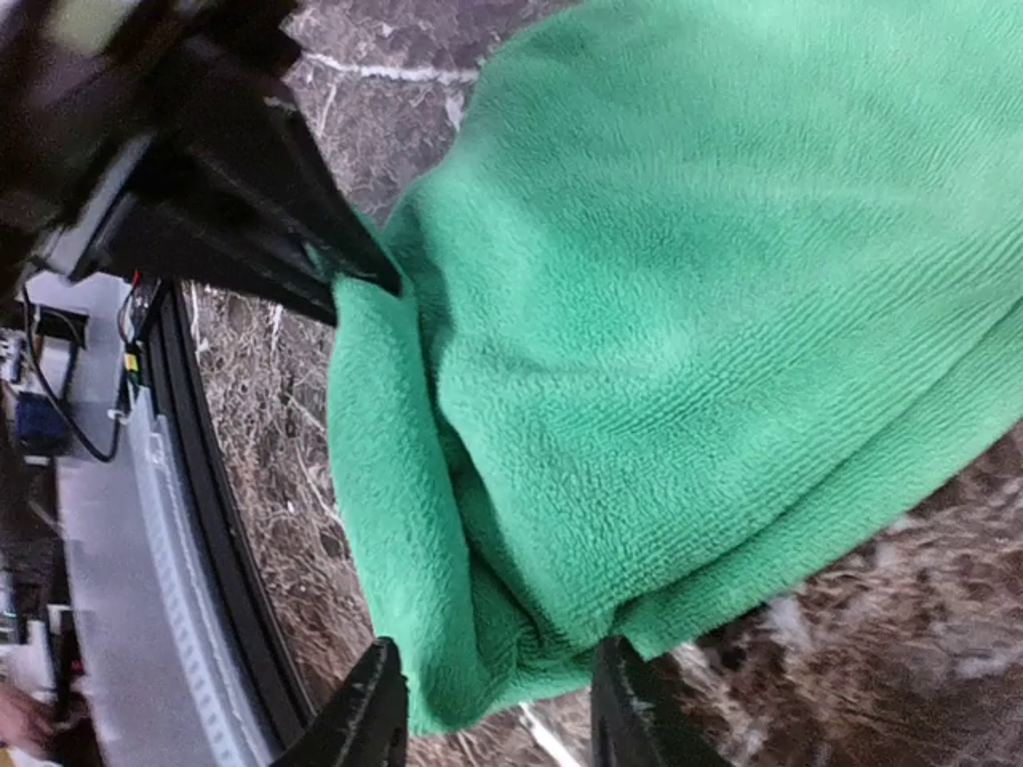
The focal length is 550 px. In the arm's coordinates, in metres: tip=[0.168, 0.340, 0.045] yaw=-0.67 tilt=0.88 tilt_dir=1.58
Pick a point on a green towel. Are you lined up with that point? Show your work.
Green towel: at (705, 328)
Spot straight below the gripper: (551, 641)
Gap right in the picture ≈ 0.036 m
Gap up in the picture ≈ 0.063 m
Picture right, in the arm's axes = (cos(yaw), sin(yaw)) = (cos(-0.67), sin(-0.67)) = (0.784, -0.621)
Picture up, in the arm's axes = (-sin(yaw), cos(yaw)) = (0.621, 0.784)
Move = gap right × picture right + gap up × picture up = 0.036 × (0.784, -0.621) + 0.063 × (0.621, 0.784) = (0.067, 0.027) m
Target = tip + move = (0.168, 0.340) + (0.067, 0.027) = (0.235, 0.367) m
Length of the move = √(0.067² + 0.027²) = 0.072 m
Lined up (within 0.02 m)? 0.072 ≥ 0.02, so no
